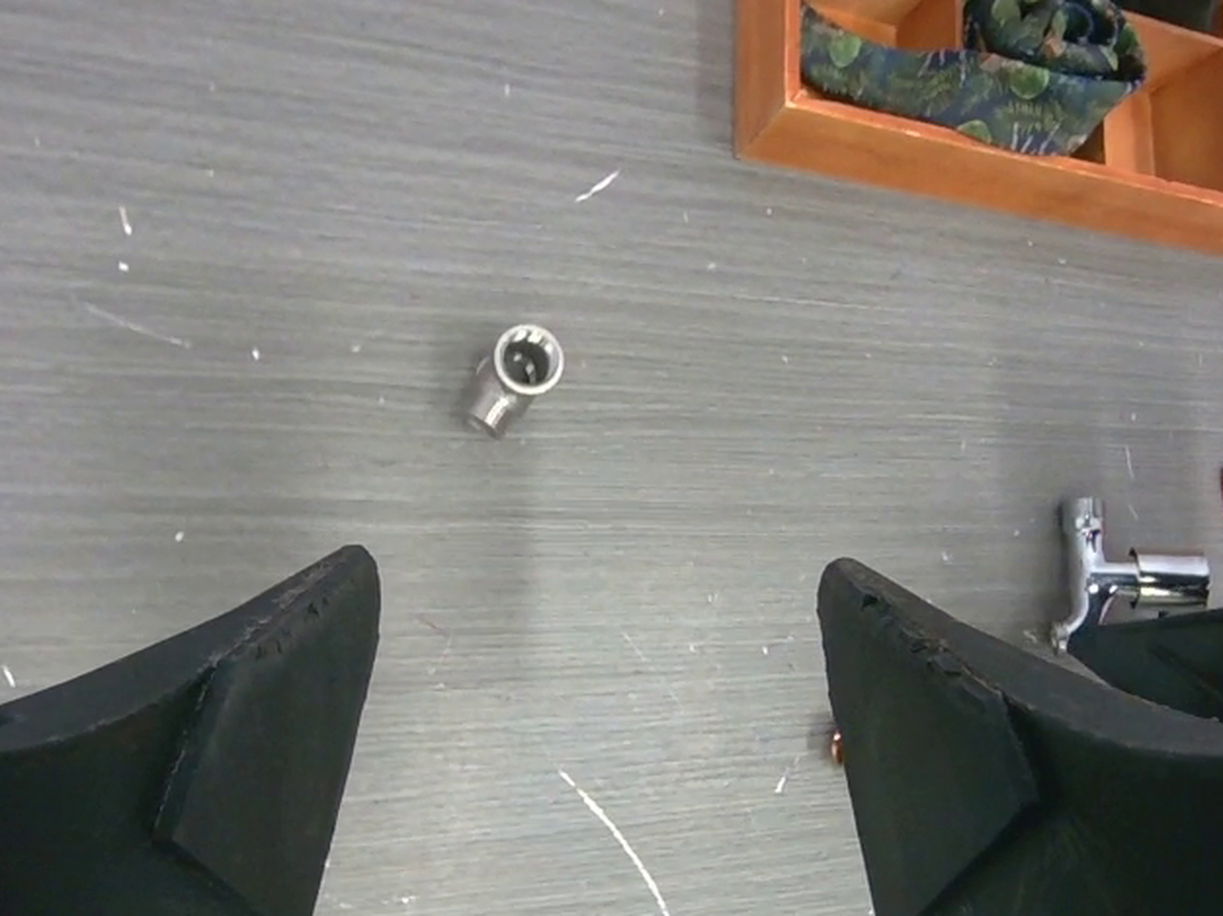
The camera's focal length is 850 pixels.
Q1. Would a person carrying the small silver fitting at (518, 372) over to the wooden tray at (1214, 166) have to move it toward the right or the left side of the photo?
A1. Right

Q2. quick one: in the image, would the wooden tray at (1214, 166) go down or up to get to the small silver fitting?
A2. Down

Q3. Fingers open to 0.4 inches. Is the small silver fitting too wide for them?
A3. Yes

